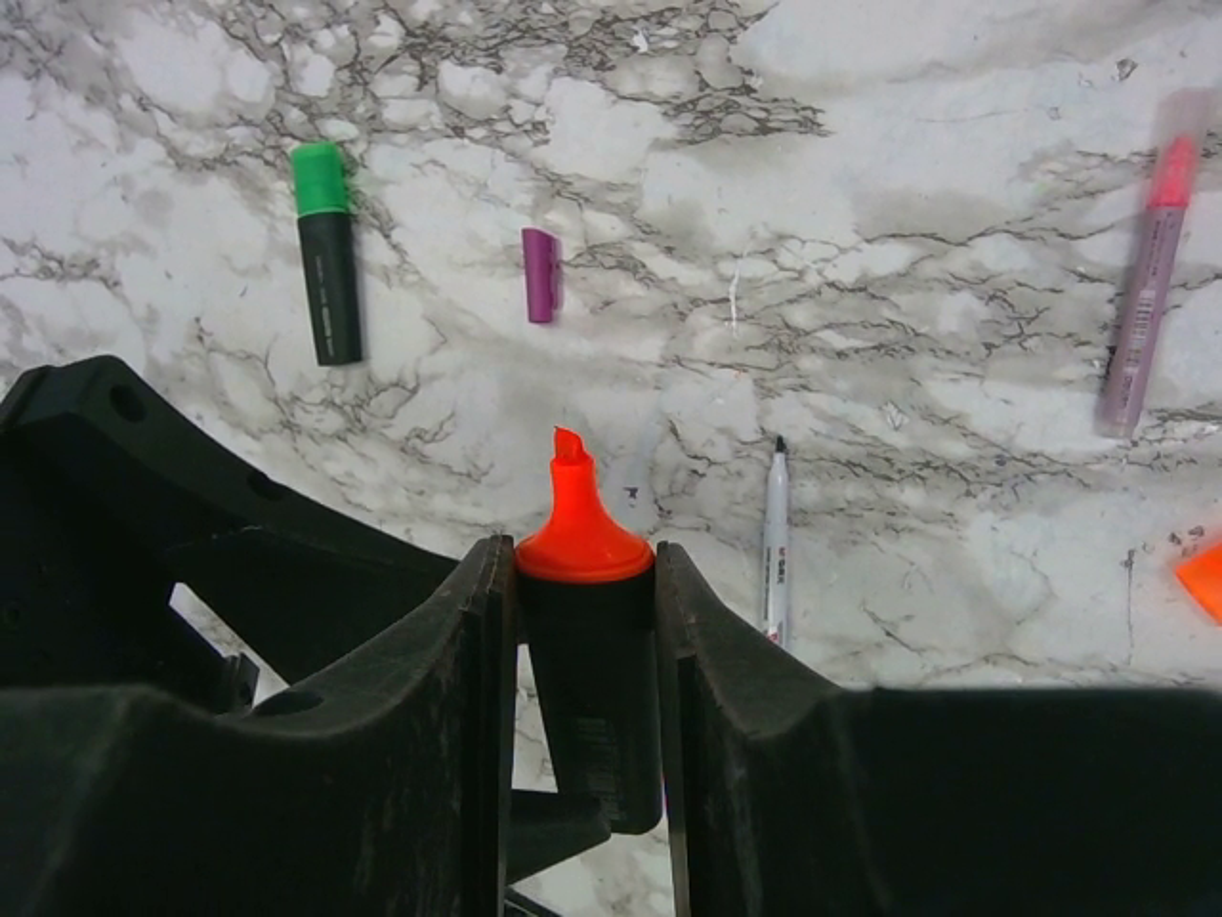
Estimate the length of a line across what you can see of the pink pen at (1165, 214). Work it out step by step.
Real size ≈ 12.3 cm
Edge pixels: (1119, 436), (1191, 90)
Size in pixels = √((1191 - 1119)² + (436 - 90)²) = 353 px
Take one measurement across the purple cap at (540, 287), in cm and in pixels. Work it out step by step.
Real size ≈ 4.0 cm
Edge pixels: (540, 230), (540, 321)
Size in pixels = 321 - 230 = 91 px
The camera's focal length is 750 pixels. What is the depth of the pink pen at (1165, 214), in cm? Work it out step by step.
Distance from the camera = focal length · real size / size in pixels = 750 · 12.3 / 353 = 26.1 cm
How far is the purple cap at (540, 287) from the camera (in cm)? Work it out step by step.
Distance from the camera = focal length · real size / size in pixels = 750 · 4.0 / 91 = 33.0 cm
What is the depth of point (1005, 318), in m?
0.28
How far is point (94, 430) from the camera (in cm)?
13.7
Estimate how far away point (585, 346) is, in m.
0.34
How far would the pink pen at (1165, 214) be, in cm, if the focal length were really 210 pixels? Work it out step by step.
Distance from the camera = focal length · real size / size in pixels = 210 · 12.3 / 353 = 7.3 cm
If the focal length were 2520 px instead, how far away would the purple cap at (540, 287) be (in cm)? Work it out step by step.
Distance from the camera = focal length · real size / size in pixels = 2520 · 4.0 / 91 = 110.8 cm
